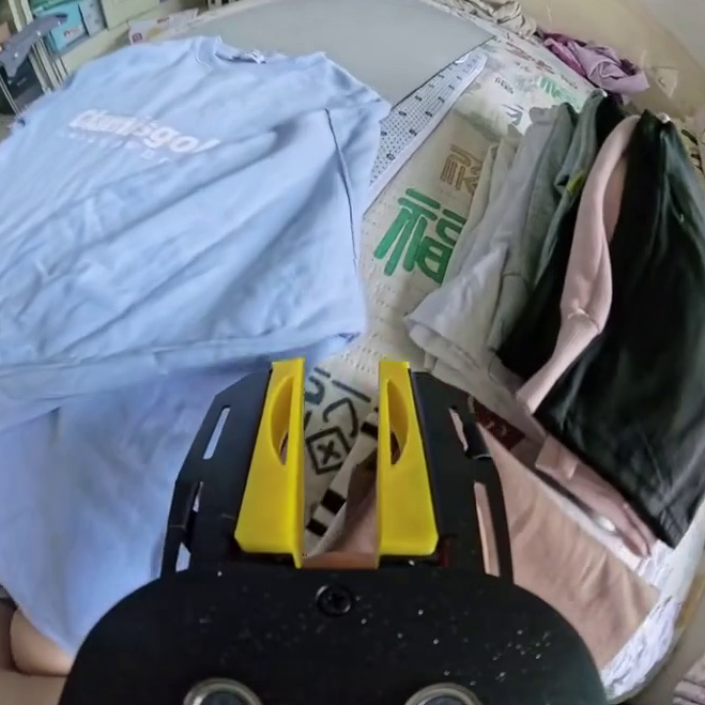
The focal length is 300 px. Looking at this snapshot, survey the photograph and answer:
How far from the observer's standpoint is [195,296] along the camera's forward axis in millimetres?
213

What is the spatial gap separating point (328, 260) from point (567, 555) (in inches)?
11.26

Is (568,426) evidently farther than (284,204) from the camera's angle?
No

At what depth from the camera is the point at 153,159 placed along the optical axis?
239 millimetres

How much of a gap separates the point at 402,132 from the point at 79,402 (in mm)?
453

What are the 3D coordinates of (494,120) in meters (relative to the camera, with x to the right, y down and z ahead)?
(0.253, -0.407, 0.405)

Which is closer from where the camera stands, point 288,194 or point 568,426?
point 568,426

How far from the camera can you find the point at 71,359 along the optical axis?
0.168 meters

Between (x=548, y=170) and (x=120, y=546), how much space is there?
55.0 centimetres

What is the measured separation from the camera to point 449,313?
243 mm

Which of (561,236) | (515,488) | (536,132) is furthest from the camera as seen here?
(536,132)

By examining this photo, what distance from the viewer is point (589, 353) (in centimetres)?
18.8

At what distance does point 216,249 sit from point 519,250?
0.877 ft

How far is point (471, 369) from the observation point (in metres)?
0.237

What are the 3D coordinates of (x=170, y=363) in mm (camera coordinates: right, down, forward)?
(-131, 7, 193)

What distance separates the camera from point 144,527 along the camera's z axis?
0.570 feet

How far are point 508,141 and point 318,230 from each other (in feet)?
1.112

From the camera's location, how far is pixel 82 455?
0.526 feet

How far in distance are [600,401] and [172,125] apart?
502 millimetres

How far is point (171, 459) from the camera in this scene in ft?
0.606

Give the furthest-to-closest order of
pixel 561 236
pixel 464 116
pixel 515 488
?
pixel 464 116 → pixel 561 236 → pixel 515 488

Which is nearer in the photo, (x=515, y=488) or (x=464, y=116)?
(x=515, y=488)

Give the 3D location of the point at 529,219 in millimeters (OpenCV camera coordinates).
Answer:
(176, -132, 255)
